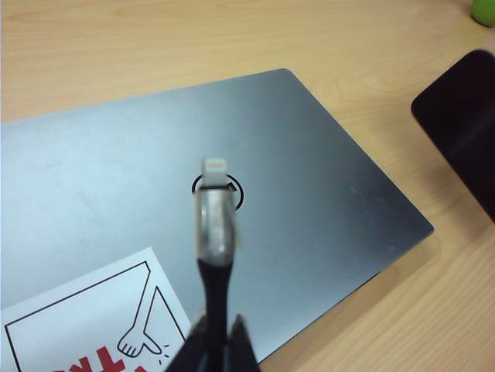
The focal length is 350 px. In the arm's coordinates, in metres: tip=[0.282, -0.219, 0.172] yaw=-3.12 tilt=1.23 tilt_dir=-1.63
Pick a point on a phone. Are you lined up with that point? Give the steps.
Phone: at (464, 125)
Going straight down, the gripper lands: below the picture
Offset right in the picture ≈ 0.217 m
Offset up in the picture ≈ 0.223 m
Picture right, in the arm's axes = (cos(yaw), sin(yaw)) = (cos(-3.12), sin(-3.12)) = (-1.000, -0.022)
Picture up, in the arm's axes = (-sin(yaw), cos(yaw)) = (0.022, -1.000)
Move = offset right · picture right + offset up · picture up = 0.217 · (-1.000, -0.022) + 0.223 · (0.022, -1.000) = (-0.212, -0.228) m
Target = tip + move = (0.282, -0.219) + (-0.212, -0.228) = (0.070, -0.447) m
Distance to move = √((-0.212)² + (-0.228)²) = 0.311 m
Lined up (within 0.02 m)? 0.311 ≥ 0.02, so no
